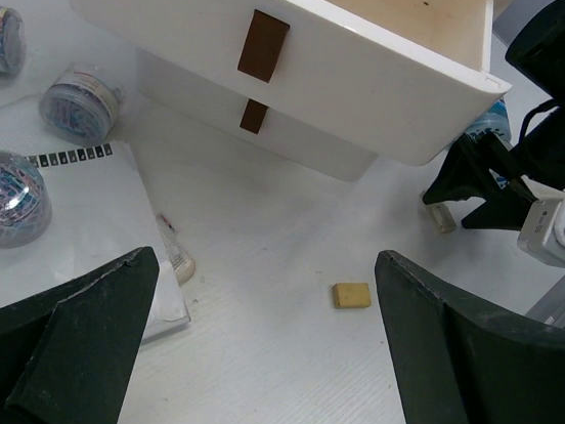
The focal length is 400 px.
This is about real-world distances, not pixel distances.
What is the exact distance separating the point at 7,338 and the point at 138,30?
0.761 ft

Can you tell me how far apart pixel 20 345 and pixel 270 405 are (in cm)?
28.4

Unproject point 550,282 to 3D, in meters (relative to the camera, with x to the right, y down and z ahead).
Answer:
(0.312, 0.082, 0.466)

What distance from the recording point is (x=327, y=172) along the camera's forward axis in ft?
1.451

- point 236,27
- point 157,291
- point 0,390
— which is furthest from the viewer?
point 157,291

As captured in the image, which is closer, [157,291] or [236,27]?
[236,27]

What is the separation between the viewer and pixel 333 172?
0.440 meters

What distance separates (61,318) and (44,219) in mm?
269

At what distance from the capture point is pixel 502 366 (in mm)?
65

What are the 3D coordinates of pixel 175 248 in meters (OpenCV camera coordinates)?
(-0.094, 0.032, 0.353)

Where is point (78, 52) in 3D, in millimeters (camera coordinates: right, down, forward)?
(-218, -170, 424)

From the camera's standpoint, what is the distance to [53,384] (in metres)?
0.084

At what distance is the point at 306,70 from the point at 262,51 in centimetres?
2.9

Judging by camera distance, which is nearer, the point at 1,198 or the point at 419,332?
the point at 419,332

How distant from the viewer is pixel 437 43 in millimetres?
294

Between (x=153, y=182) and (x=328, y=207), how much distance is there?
0.585 ft

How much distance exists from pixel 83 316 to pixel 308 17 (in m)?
0.182

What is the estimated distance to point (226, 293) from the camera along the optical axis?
35.3 cm

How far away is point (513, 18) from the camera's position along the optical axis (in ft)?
2.355

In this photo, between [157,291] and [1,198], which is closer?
[1,198]

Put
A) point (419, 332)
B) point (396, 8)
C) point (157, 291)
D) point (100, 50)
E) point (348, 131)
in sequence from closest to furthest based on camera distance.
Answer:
point (419, 332), point (348, 131), point (396, 8), point (157, 291), point (100, 50)

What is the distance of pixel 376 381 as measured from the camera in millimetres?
356

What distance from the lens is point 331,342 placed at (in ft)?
1.181
